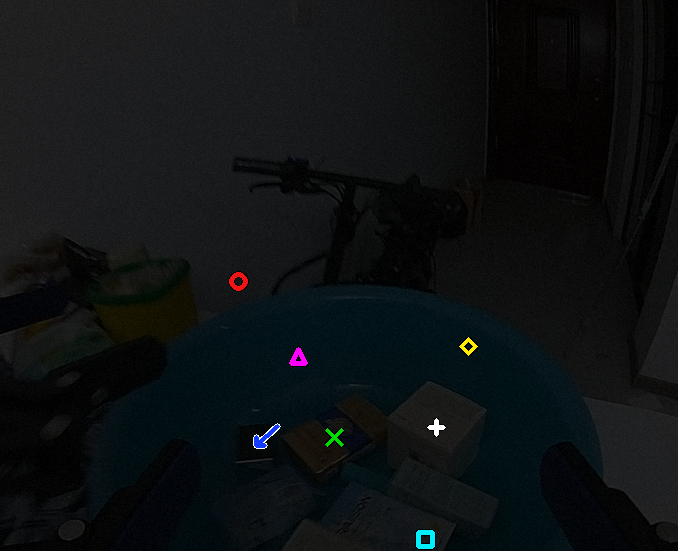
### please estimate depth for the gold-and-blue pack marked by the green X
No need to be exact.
320 mm or so.

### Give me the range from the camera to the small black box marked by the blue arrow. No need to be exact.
The small black box marked by the blue arrow sits about 306 mm away.

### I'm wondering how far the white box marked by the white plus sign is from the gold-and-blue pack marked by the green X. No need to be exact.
It's about 92 mm.

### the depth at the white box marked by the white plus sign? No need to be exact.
275 mm, roughly.

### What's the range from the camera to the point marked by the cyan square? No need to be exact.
224 mm from the camera.

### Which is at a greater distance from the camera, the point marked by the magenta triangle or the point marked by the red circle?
The point marked by the red circle sits farther back.

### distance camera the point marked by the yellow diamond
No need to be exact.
The depth is 332 mm.

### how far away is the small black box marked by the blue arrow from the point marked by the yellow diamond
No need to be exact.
roughly 199 mm

